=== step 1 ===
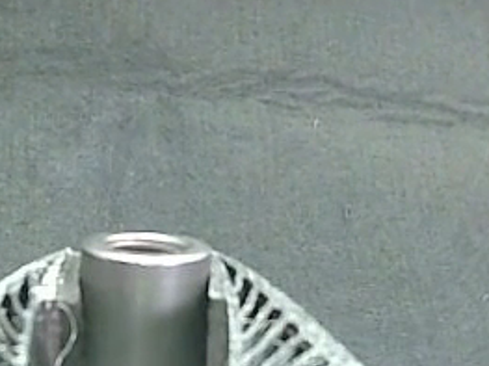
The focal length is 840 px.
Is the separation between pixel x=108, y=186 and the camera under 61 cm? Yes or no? Yes
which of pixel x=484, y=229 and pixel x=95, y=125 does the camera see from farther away Pixel x=484, y=229
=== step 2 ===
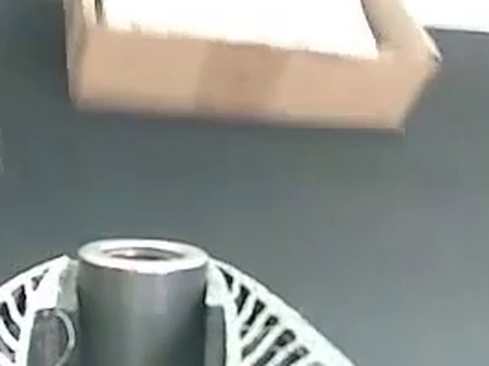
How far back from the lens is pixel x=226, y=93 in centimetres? 43.0 cm
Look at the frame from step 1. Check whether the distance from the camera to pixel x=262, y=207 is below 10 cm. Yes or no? No
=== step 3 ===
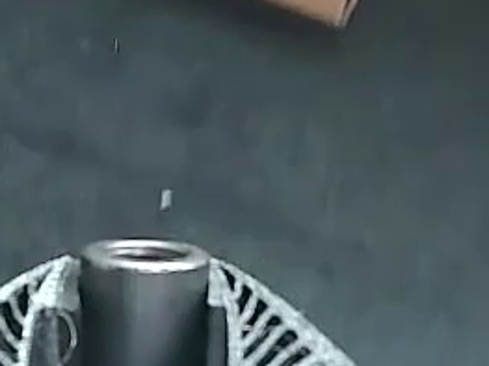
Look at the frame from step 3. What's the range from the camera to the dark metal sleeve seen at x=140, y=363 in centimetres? 12.1 cm
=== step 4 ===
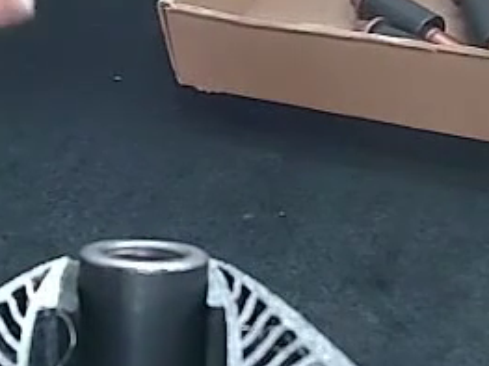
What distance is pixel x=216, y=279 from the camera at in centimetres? 13.0 cm
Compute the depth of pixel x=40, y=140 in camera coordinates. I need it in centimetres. 34.9 cm
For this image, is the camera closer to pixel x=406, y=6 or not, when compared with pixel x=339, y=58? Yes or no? No
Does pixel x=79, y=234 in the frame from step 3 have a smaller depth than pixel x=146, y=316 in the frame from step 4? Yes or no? No
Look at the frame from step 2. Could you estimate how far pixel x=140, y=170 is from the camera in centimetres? 38.7 cm
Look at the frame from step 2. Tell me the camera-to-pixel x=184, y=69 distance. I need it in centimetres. 41.3 cm
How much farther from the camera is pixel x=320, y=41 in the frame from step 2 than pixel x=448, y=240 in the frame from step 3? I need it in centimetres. 12.9 cm
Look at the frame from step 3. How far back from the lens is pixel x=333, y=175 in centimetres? 30.7 cm
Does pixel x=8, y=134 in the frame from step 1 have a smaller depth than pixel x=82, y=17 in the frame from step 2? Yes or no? Yes
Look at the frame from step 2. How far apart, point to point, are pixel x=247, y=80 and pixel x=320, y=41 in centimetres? 4.1 cm
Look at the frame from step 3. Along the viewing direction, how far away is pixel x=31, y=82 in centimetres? 31.0 cm
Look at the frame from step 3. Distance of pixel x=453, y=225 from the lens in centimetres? 30.1 cm
